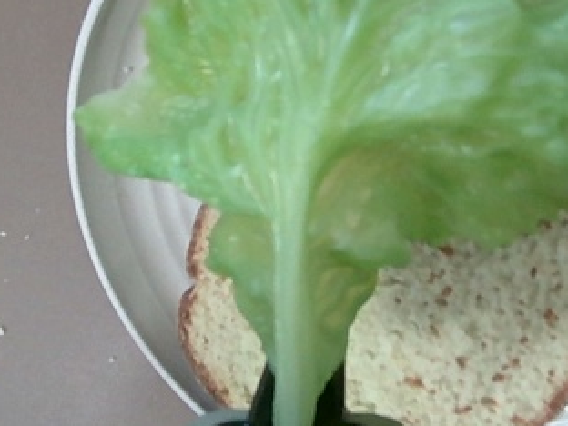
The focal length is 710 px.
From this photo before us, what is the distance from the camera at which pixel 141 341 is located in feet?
0.799

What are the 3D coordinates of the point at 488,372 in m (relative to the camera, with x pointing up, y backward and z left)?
(-0.043, -0.191, -0.055)

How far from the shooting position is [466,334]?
18.9 cm

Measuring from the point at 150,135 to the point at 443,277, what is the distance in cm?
9.6

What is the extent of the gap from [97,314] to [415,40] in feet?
0.693

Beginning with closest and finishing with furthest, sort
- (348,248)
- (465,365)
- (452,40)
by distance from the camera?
1. (452,40)
2. (348,248)
3. (465,365)

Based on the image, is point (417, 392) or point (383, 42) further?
point (417, 392)

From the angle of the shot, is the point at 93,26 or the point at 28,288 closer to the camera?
the point at 93,26

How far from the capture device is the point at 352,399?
0.694 ft

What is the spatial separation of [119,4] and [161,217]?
0.226 ft

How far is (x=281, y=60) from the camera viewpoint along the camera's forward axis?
0.345ft

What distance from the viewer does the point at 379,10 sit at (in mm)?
102

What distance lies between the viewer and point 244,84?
0.355 feet

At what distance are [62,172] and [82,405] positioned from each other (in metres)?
0.107

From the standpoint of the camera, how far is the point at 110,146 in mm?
122

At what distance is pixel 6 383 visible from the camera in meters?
0.325

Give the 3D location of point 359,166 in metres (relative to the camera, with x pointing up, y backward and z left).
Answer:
(0.008, -0.117, -0.013)

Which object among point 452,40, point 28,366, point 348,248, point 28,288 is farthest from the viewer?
point 28,366

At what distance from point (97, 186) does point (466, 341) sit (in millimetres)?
120

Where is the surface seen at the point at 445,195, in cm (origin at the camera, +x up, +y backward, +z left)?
(0.3, -12.5, -2.9)

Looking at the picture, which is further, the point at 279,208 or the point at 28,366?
the point at 28,366

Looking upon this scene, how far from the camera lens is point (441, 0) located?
10.1cm

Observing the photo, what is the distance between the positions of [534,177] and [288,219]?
0.043 meters
